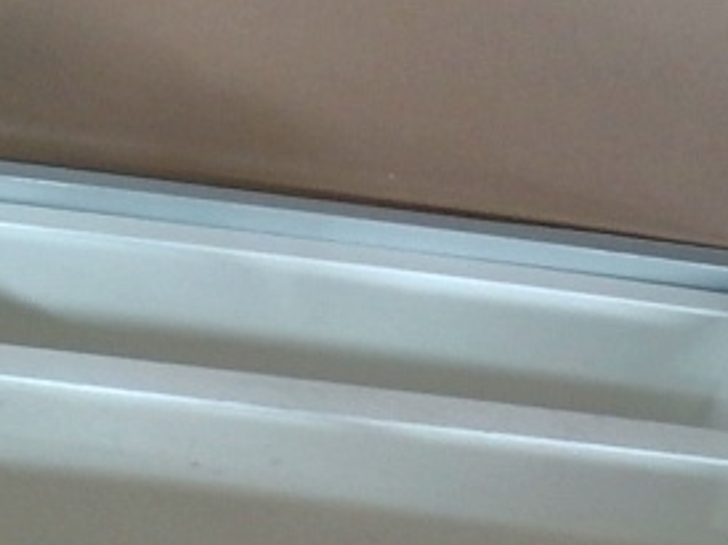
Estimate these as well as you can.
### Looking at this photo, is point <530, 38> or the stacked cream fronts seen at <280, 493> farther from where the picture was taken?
Point <530, 38>

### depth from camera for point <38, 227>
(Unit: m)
0.288 metres

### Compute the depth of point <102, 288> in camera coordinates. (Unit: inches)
11.7 inches

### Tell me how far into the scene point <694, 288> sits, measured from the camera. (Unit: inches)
11.8 inches

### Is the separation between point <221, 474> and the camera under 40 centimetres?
Yes

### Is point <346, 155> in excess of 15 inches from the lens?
No

